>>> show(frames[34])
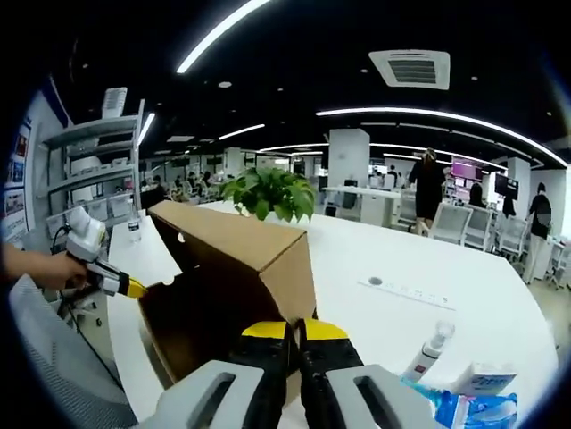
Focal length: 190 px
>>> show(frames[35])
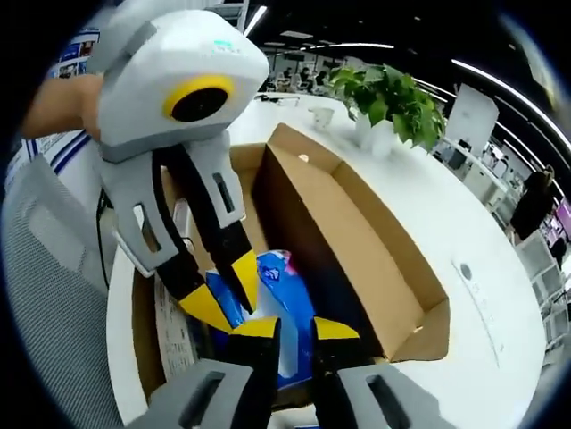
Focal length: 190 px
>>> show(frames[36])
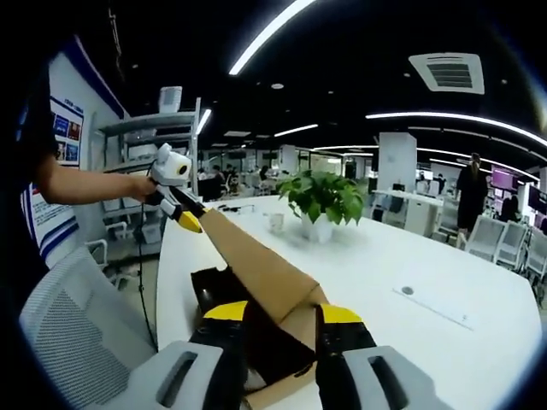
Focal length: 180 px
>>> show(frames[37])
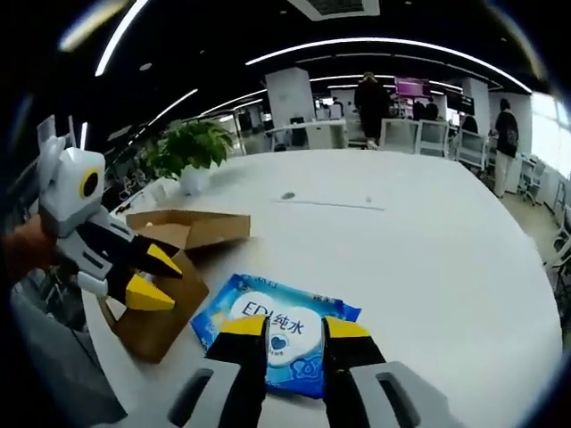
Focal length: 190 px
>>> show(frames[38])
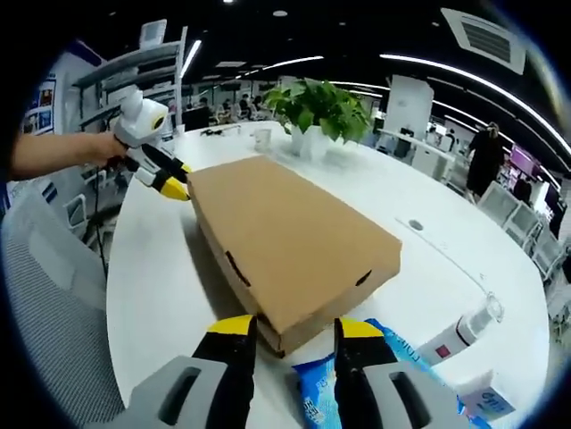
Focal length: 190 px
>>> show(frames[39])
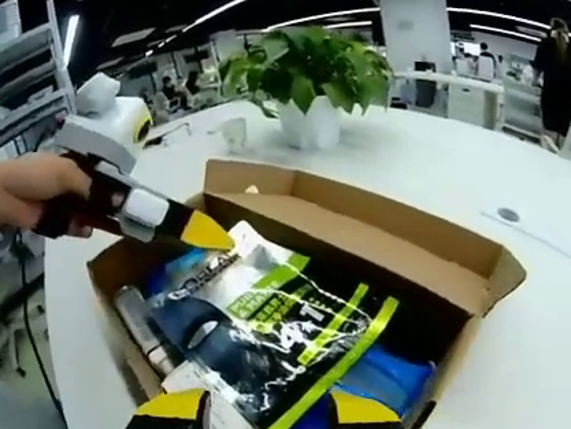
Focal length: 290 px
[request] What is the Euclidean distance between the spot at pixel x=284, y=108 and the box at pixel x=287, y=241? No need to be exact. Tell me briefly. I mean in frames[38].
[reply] roughly 55cm
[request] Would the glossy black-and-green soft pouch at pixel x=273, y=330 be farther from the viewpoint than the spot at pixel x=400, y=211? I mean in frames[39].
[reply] No
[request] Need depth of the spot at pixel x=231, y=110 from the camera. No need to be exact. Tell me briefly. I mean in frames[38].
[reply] About 498cm.
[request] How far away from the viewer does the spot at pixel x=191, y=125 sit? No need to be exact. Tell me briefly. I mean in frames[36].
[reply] Approximately 209cm.
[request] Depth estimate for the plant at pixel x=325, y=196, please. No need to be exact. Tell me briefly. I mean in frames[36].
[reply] 67cm, roughly.
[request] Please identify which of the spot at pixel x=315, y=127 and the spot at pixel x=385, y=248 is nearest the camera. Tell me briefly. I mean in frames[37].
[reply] The spot at pixel x=385, y=248 is the nearer one.
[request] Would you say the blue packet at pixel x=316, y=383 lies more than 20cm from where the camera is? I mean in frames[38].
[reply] No
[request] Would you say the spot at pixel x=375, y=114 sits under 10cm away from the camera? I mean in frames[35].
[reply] No
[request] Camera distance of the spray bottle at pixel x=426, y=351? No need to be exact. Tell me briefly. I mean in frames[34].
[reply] About 15cm from the camera.
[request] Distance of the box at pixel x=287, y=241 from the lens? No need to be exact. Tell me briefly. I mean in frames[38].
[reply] I'd say 16cm.
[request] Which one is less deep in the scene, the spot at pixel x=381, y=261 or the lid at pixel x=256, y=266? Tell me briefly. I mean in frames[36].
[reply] The lid at pixel x=256, y=266 is nearer.
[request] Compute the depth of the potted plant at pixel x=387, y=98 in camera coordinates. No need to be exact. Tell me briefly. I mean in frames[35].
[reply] 35cm, roughly.
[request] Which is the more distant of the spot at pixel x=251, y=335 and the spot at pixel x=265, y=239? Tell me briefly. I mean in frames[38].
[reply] It would be the spot at pixel x=265, y=239.
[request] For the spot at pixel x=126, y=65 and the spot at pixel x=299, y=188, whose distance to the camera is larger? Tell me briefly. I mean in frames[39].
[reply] The spot at pixel x=126, y=65, by depth.
